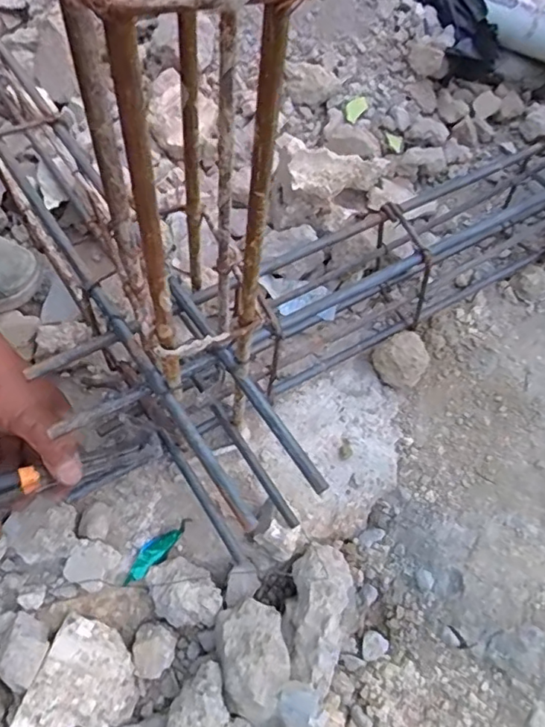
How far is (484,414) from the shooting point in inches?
21.75

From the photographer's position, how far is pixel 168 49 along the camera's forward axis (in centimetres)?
63.9

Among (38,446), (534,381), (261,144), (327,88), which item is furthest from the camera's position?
(327,88)

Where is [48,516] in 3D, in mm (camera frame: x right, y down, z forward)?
(-183, 125, 449)

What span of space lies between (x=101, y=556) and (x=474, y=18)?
0.746 meters

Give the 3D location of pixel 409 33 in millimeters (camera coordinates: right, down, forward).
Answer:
(174, -419, 697)

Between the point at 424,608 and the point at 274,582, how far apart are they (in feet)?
0.438

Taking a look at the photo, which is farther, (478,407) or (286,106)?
(286,106)

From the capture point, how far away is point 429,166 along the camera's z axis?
0.670m

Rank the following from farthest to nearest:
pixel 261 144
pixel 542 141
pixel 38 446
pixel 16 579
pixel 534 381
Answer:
pixel 534 381, pixel 542 141, pixel 16 579, pixel 38 446, pixel 261 144

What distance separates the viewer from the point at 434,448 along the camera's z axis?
53.5cm

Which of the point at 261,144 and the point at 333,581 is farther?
the point at 333,581

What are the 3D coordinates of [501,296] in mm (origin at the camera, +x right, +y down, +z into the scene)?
(260, -76, 623)

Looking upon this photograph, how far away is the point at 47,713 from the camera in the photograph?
392 mm

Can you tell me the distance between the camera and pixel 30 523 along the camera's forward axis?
44.9cm

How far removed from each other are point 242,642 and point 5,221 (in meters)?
0.504

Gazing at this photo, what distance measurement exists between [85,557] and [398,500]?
0.282m

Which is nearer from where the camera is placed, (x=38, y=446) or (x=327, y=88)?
(x=38, y=446)

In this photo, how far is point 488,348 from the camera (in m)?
0.590

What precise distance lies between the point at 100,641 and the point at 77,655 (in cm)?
1.9

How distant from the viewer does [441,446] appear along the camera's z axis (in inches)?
21.06

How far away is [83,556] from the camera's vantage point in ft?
1.486

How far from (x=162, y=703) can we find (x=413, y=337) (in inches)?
15.47
